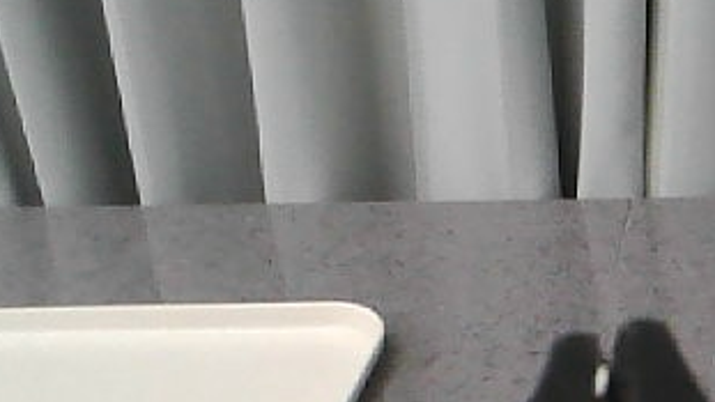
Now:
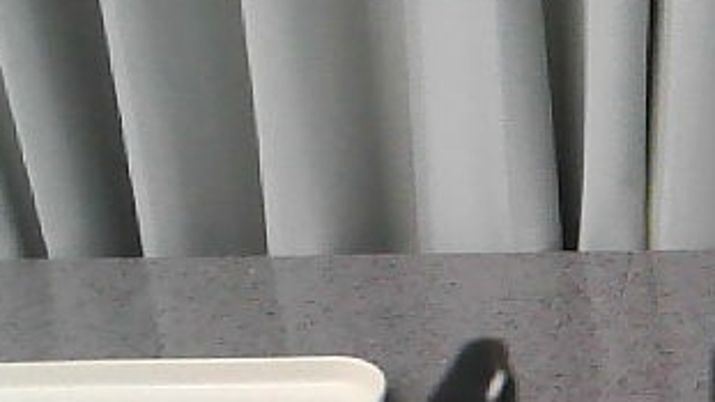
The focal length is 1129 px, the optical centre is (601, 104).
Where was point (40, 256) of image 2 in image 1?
[35, 204]
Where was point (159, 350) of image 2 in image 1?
[157, 296]
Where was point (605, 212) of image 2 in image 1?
[604, 160]
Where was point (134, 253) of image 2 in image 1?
[131, 202]
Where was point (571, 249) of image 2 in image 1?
[569, 196]
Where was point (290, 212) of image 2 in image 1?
[287, 160]
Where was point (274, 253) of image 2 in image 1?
[272, 201]
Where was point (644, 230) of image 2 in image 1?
[643, 176]
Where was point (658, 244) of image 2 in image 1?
[657, 191]
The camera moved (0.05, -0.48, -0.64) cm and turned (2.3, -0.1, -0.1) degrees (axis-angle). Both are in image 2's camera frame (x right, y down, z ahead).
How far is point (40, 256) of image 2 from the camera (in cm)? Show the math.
Same point in image 1: (35, 204)
Lens distortion: small
Without the rotation = (35, 204) rotated by (-2.3, 0.1, 0.1) degrees = (35, 249)
Shift in y = 249 - 256 = -7 px, too small to triangulate
Depth by eye ≈ 74.7 cm
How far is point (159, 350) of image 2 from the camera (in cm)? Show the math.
Same point in image 1: (157, 296)
Lens distortion: small
Without the rotation = (157, 296) rotated by (-2.3, 0.1, 0.1) degrees = (156, 342)
Shift in y = 342 - 350 = -8 px, too small to triangulate
Depth by eye ≈ 59.5 cm
